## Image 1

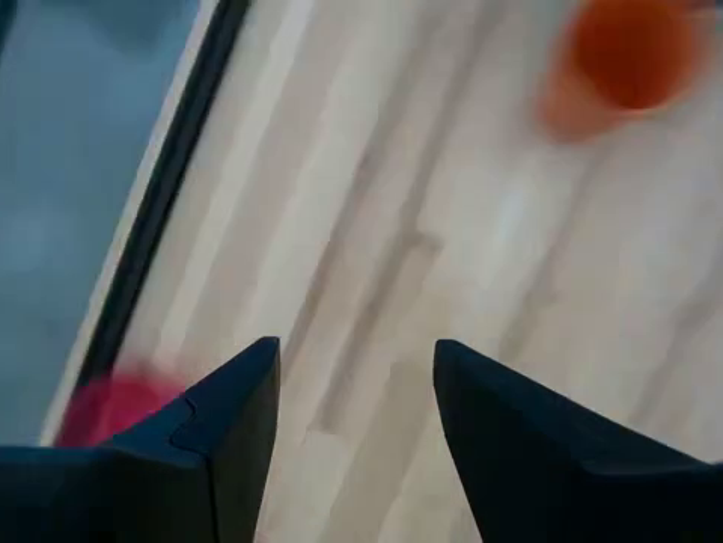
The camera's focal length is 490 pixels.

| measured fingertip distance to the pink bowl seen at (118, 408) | 13.4 inches |
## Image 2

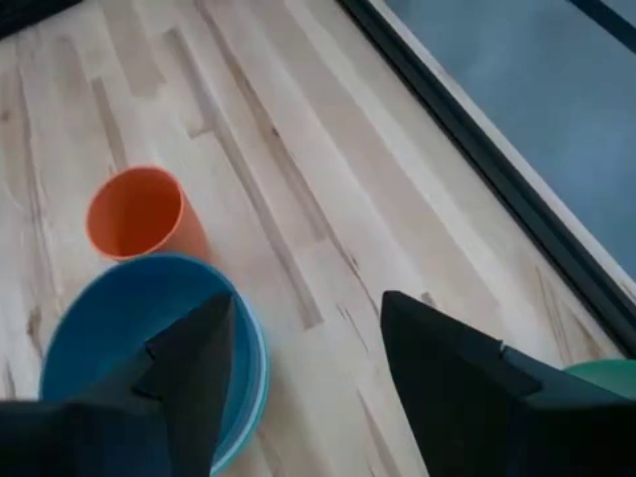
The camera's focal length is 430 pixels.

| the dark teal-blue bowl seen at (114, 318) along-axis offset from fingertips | 7.1 inches |
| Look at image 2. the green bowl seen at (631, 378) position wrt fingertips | right: 8.3 inches, then down: 4.6 inches, then forward: 4.8 inches |
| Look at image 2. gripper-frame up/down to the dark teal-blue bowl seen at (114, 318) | down: 4.3 inches |
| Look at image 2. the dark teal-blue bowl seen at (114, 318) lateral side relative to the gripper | left |
